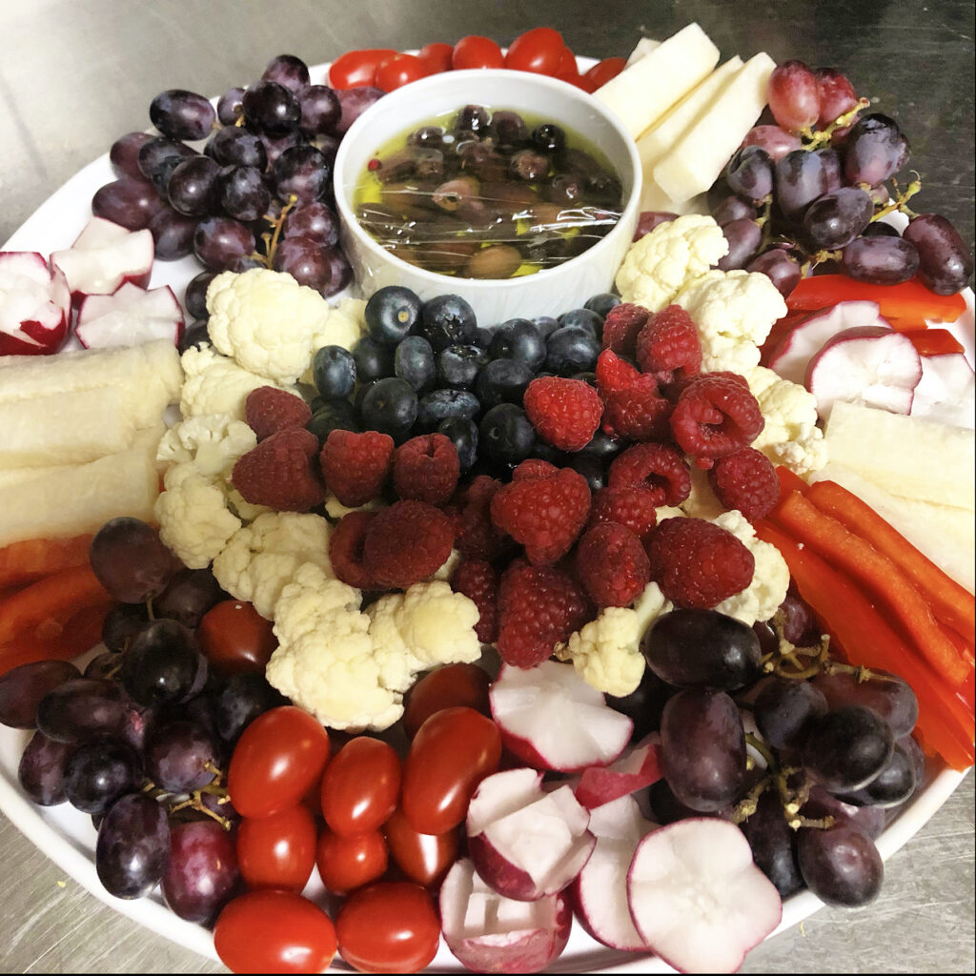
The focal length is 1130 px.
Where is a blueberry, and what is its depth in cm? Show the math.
Pixel: (390, 407)
Edge pixels: (380, 433), (399, 378)
Apparent size = √((399 − 380)² + (433 − 378)²) = 58 px
Real size ≈ 1.5 cm
Depth = focal length × real size ÷ apparent size = 1130 × 1.5 ÷ 58 = 29.2 cm
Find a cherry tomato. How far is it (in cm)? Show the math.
Pixel: (447, 767)
Edge pixels: (416, 829), (477, 712)
Apparent size = √((477 − 416)² + (829 − 712)²) = 132 px
Real size ≈ 3.0 cm
Depth = focal length × real size ÷ apparent size = 1130 × 3.0 ÷ 132 = 25.7 cm
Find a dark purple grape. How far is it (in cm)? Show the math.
Pixel: (132, 846)
Edge pixels: (123, 897), (141, 794)
Apparent size = √((141 − 123)² + (897 − 794)²) = 105 px
Real size ≈ 2.3 cm
Depth = focal length × real size ÷ apparent size = 1130 × 2.3 ÷ 105 = 24.8 cm
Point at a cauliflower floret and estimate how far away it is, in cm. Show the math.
Pixel: (272, 557)
Edge pixels: (224, 587), (326, 521)
Apparent size = √((326 − 224)² + (587 − 521)²) = 121 px
Real size ≈ 3.1 cm
Depth = focal length × real size ÷ apparent size = 1130 × 3.1 ÷ 121 = 29.0 cm
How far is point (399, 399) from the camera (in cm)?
29.5
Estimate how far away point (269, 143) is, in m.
0.357
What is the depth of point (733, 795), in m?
0.242
